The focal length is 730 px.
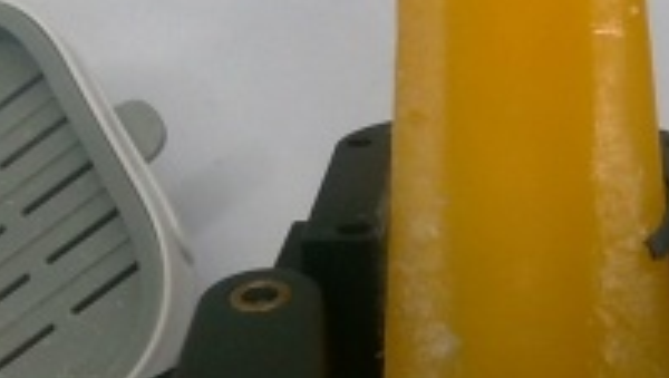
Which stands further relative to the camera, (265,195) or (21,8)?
(265,195)

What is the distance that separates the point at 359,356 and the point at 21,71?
0.584 feet

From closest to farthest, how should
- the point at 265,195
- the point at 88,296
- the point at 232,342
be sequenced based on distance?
the point at 232,342 → the point at 88,296 → the point at 265,195

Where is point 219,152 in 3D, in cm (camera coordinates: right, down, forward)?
(-3.8, -1.3, 25.8)

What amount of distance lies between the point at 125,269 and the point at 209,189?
5.5 centimetres

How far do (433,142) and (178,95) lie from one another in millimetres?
194

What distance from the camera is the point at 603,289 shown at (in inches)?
3.01

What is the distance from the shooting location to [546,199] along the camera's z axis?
3.20 inches

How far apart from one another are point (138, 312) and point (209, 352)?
5.12 inches

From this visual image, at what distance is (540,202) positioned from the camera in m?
0.081

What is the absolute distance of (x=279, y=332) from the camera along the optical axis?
0.073 metres

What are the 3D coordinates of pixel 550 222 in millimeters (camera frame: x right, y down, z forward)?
(25, 4, 80)

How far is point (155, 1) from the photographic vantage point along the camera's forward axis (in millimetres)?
282

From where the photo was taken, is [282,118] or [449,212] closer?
[449,212]

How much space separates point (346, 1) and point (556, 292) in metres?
0.215

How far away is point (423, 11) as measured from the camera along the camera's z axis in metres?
0.092

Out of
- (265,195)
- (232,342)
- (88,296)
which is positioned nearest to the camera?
(232,342)

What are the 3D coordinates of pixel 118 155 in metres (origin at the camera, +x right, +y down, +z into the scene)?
(-0.055, -0.009, 0.202)

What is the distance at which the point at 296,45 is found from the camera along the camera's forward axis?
0.271 meters

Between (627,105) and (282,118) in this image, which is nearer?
(627,105)

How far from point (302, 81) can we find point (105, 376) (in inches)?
4.74

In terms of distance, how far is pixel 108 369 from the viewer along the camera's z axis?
194 mm

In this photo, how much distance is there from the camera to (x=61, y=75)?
0.212m
